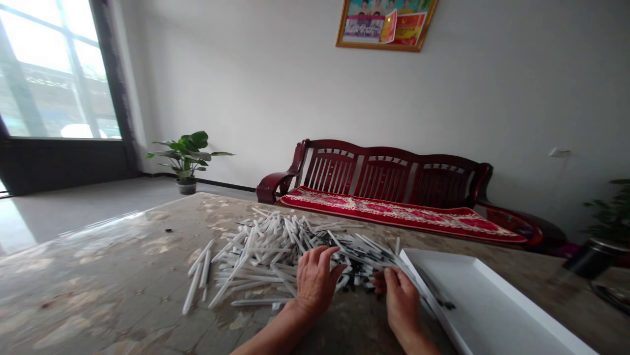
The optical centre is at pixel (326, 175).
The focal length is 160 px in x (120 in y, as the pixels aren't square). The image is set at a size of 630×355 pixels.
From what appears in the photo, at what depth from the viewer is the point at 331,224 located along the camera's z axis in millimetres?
629

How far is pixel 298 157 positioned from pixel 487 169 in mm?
1671

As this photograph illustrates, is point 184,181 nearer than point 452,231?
No

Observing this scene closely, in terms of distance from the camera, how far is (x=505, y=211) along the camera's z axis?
3.587 feet

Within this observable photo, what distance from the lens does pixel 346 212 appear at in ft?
3.325

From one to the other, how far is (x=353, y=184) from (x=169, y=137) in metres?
2.147

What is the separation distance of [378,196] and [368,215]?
21.04 inches

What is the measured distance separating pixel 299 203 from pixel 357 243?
60.8 cm

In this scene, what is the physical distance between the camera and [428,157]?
1424 millimetres

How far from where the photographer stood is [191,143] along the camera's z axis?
5.237ft

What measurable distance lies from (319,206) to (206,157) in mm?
1261

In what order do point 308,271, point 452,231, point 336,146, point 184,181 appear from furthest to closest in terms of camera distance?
1. point 184,181
2. point 336,146
3. point 452,231
4. point 308,271

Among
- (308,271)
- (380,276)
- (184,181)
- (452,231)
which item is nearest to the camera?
(308,271)

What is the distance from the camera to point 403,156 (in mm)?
1450

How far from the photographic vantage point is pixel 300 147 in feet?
4.726

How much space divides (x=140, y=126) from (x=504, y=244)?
352.5cm

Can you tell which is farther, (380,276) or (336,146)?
(336,146)

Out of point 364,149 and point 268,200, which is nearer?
point 268,200

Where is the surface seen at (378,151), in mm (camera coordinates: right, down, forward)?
(486, -294, 1453)

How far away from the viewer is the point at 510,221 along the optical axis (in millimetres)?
1072

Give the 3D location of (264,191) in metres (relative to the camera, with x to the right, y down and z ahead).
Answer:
(-0.398, 0.133, 0.986)

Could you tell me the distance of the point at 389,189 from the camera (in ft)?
4.804

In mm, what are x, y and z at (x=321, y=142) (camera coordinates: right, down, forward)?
(-50, -408, 1439)
